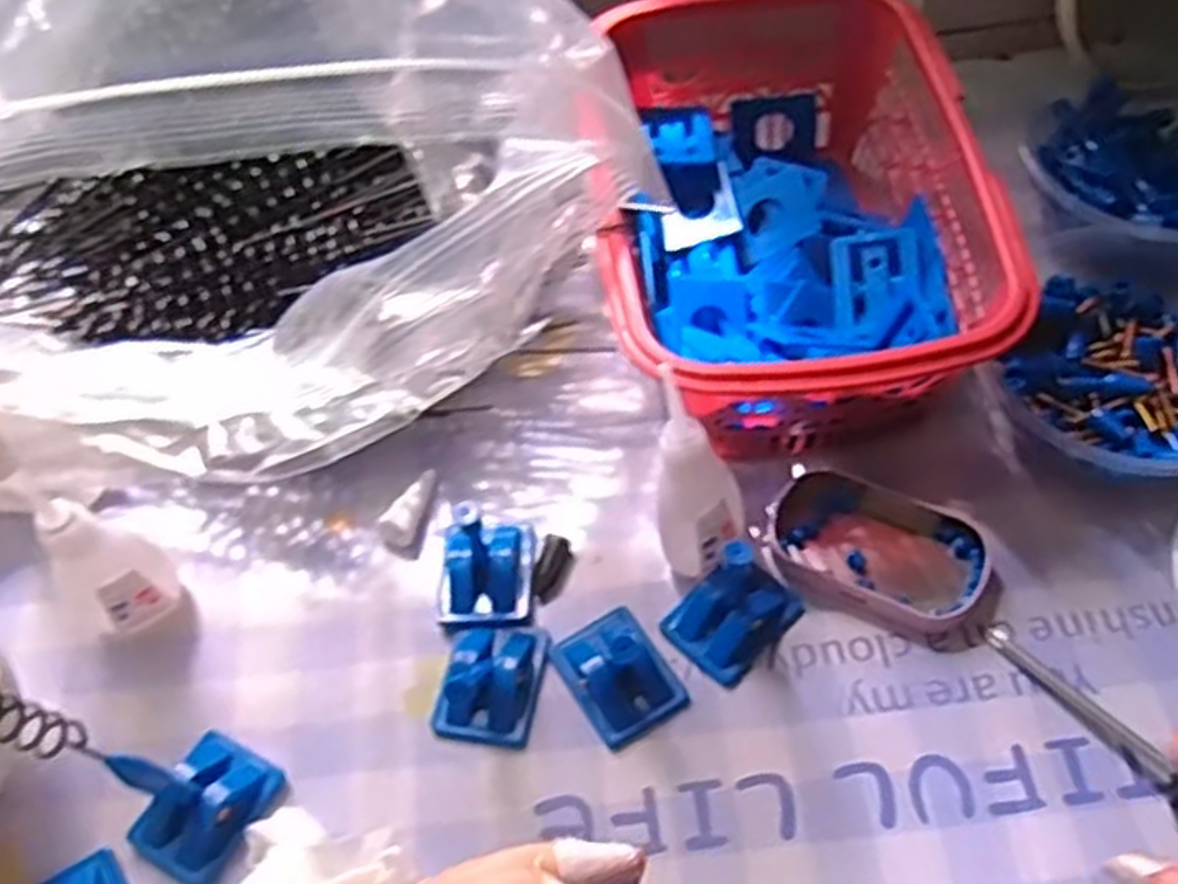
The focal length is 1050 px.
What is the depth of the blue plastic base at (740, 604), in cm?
37.0
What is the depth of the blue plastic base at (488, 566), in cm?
39.2
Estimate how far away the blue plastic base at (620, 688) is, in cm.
37.1
